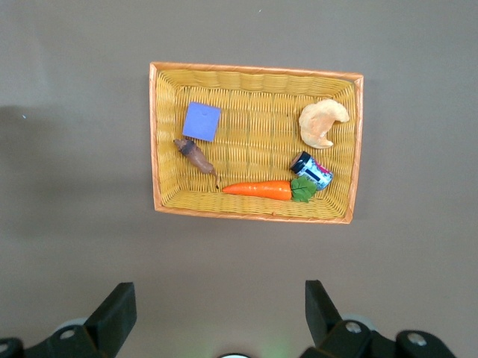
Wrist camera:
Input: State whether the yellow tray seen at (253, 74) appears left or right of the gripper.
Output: Right.
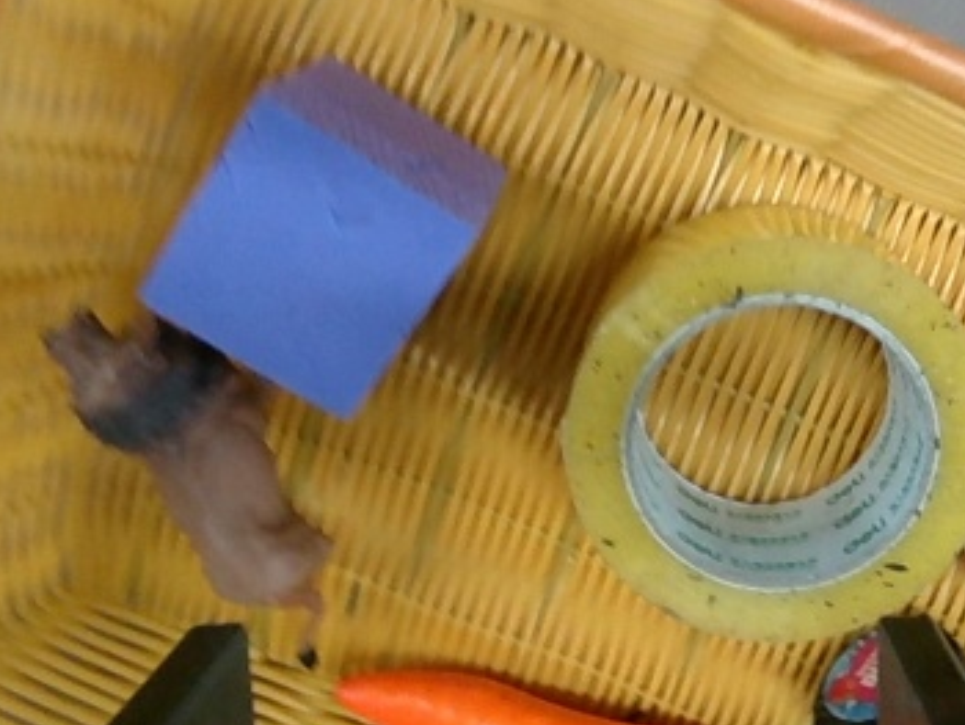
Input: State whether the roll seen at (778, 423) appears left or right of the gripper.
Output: Right.
